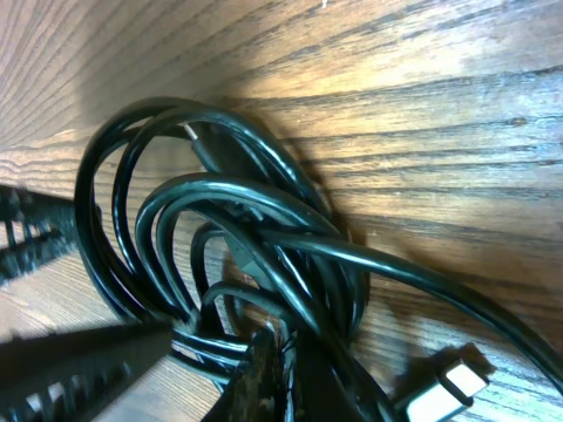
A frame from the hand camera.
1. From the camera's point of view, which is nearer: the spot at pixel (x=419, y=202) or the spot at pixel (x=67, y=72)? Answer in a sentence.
The spot at pixel (x=419, y=202) is the nearer one.
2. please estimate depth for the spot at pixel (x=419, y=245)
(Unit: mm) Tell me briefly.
Somewhere near 88 mm.
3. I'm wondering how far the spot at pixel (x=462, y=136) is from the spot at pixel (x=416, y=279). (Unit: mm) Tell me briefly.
~31 mm
